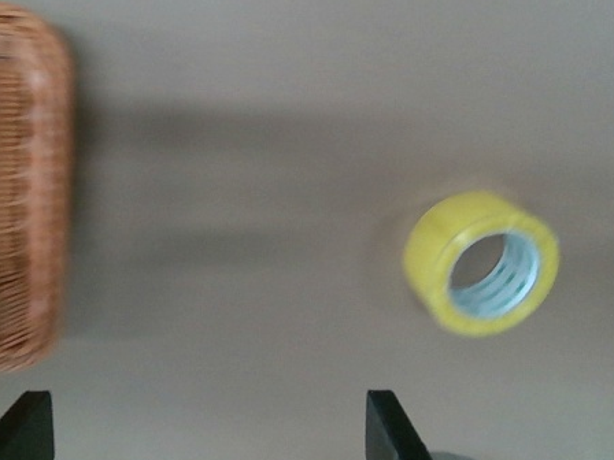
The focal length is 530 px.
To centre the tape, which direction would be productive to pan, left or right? right
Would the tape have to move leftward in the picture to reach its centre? yes
